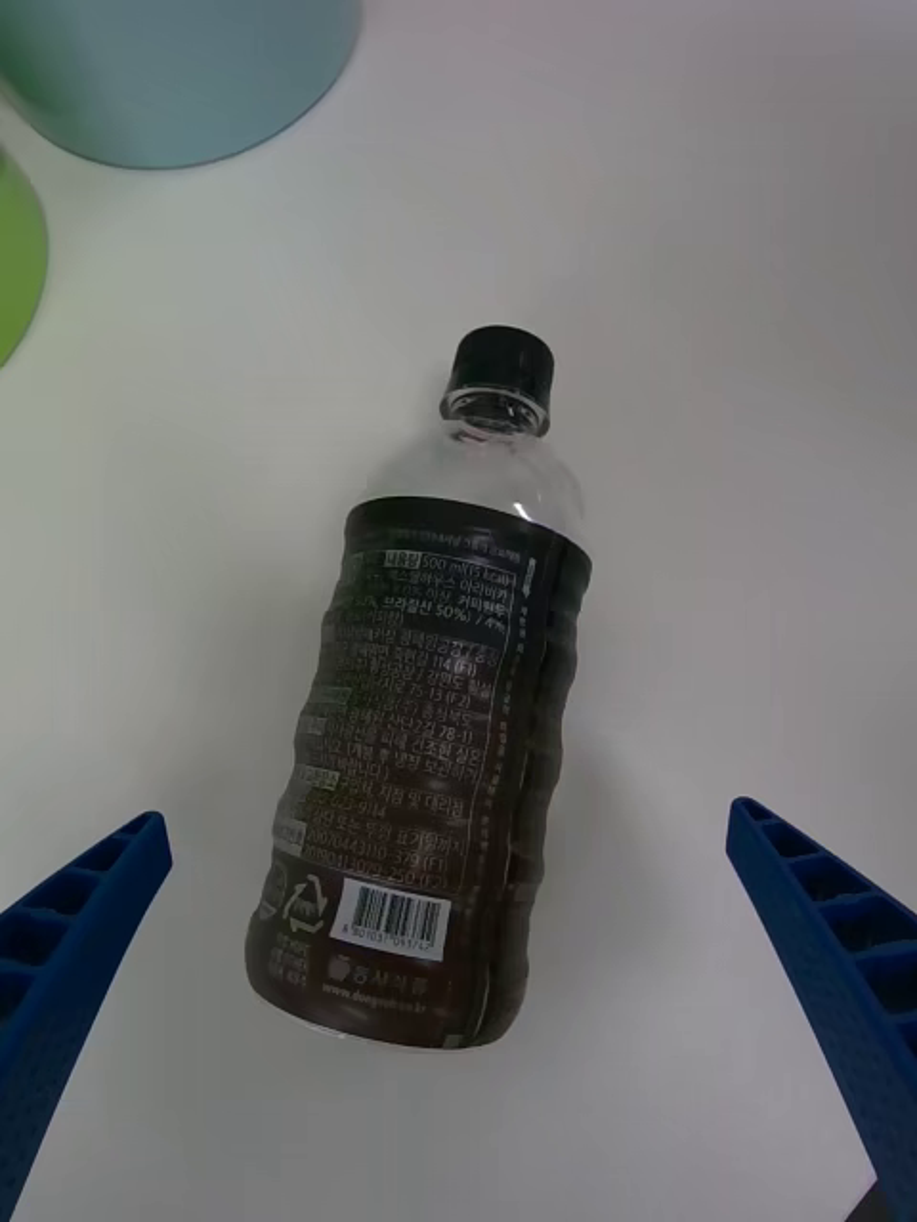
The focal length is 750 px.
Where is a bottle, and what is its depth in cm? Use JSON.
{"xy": [409, 833], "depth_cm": 16.1}
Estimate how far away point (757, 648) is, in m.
0.220
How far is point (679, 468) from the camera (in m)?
0.240
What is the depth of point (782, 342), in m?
0.249
